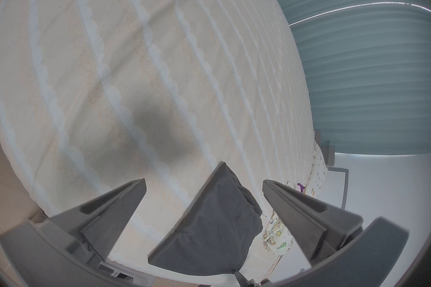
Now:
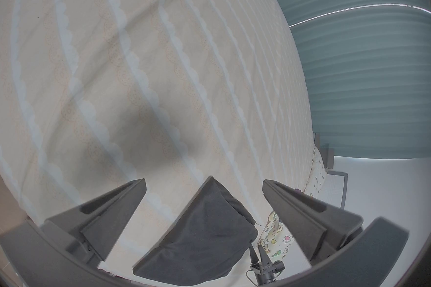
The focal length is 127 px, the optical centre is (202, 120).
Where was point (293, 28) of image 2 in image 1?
[292, 27]
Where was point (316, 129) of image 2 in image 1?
[316, 126]
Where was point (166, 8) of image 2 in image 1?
[182, 7]
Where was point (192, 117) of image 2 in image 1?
[206, 105]
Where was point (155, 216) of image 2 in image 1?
[173, 200]
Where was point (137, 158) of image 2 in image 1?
[159, 142]
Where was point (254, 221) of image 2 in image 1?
[260, 211]
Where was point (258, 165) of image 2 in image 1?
[264, 155]
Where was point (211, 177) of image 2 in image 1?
[223, 163]
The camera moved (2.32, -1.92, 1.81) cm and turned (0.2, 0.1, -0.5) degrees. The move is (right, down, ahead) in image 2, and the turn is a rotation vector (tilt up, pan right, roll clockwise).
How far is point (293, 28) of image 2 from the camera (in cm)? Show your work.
Match in image 1: (292, 27)
Lens distortion: too large to triangulate
Depth by eye ~ 92.1 cm
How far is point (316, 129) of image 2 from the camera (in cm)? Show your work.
Match in image 1: (316, 126)
Lens distortion: too large to triangulate
Depth by eye ~ 131.5 cm
